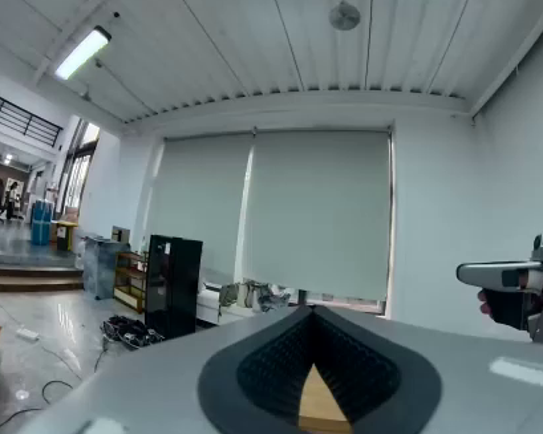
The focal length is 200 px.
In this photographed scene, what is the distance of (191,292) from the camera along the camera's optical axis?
2.110 meters

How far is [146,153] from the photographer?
3.190 meters

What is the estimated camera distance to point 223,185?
8.997 feet

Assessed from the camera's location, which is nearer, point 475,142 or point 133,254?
point 475,142

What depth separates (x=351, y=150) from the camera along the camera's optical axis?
2157mm

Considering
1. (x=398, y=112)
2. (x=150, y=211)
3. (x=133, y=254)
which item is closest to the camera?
(x=398, y=112)

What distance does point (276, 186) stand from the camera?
2443mm

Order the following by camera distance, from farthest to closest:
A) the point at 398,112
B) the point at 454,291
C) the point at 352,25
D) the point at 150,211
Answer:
the point at 150,211 > the point at 398,112 > the point at 454,291 > the point at 352,25

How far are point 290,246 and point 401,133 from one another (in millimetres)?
1811

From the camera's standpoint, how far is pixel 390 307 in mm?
1646

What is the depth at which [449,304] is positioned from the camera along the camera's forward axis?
1395 millimetres

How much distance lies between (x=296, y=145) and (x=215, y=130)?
130.6 cm

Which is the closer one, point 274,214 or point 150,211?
point 274,214

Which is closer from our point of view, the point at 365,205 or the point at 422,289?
the point at 422,289

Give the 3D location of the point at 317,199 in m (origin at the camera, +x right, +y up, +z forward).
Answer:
(0.526, 0.197, 2.224)

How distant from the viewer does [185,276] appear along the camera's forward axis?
202.6 centimetres

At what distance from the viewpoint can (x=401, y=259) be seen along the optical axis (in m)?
1.644

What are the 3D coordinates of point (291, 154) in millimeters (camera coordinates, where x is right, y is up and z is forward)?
(237, 786, 2431)

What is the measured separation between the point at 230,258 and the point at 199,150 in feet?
5.595

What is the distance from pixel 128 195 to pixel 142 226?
0.616 metres

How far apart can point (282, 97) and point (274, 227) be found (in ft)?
5.329

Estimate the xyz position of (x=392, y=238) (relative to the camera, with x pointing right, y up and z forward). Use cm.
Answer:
(125.8, -23.9, 185.1)

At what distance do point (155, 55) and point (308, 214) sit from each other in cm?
255.3
